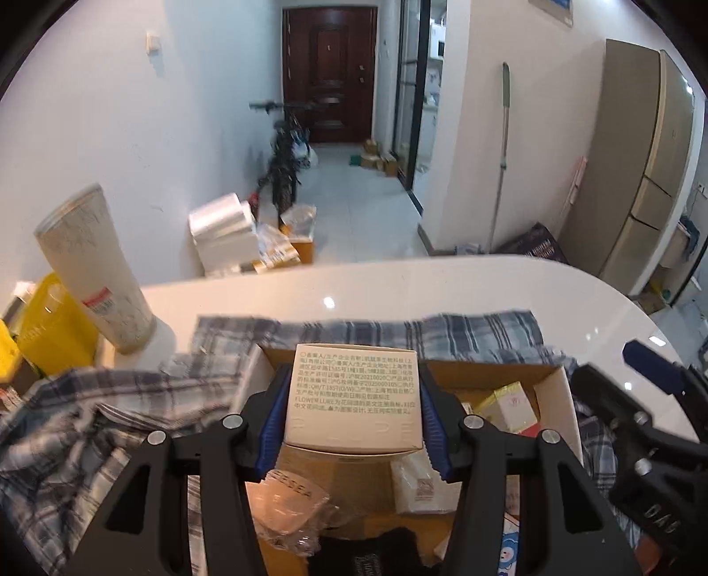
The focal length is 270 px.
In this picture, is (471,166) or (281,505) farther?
(471,166)

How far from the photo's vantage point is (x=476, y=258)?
0.35m

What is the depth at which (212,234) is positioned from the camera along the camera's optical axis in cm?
103.9

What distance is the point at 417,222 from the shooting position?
1.91 metres

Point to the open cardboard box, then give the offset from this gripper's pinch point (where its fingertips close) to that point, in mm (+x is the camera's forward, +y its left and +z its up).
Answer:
[556, 399], offset (32, -162, -45)

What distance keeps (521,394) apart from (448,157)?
4.466 feet

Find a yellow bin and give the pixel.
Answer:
(58, 328)

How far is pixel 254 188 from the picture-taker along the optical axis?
208.5 cm

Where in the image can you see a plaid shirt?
(89, 426)

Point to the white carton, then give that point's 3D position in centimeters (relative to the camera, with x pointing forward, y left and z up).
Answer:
(352,401), at (9.1, 0.1, -3.6)

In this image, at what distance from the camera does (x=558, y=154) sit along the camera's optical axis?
3.451ft

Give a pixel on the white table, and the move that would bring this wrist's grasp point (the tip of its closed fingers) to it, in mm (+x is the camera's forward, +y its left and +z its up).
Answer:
(398, 288), offset (173, -51, 47)

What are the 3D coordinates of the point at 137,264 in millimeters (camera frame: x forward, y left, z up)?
(704, 734, 117)

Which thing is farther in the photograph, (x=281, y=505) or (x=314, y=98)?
(x=314, y=98)

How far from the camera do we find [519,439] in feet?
0.21

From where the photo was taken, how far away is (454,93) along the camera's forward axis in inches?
38.14

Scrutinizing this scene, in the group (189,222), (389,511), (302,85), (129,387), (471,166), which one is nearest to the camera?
(389,511)

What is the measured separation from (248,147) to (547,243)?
226.1 centimetres

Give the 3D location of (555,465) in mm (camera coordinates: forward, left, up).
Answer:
(48, -54, -45)

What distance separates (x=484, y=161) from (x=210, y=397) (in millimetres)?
1425

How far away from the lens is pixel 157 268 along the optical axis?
0.83 m

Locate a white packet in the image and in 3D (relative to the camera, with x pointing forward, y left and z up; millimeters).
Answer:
[421, 483], at (138, -42, -115)

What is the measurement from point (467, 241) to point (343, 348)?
154.7 centimetres
